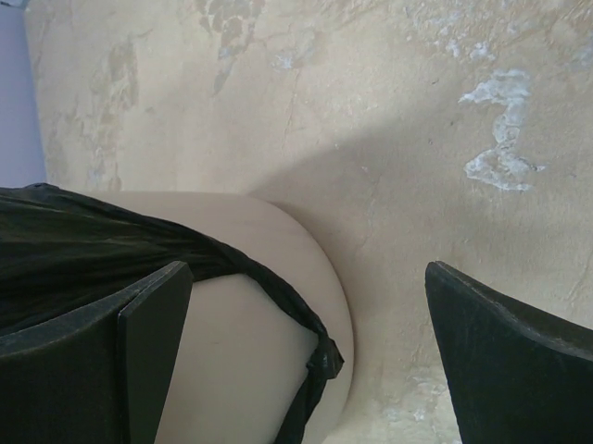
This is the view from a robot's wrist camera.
### Depth ordering question: the point at (263, 176) in front of the point at (497, 190) relative to the camera?
No.

### Find the distance between the point at (69, 67) and the camera.
It's 60.2 cm away.

### Based on this photo, what's the distance between the point at (497, 190) and the point at (433, 397)?
Just about 12.8 cm.

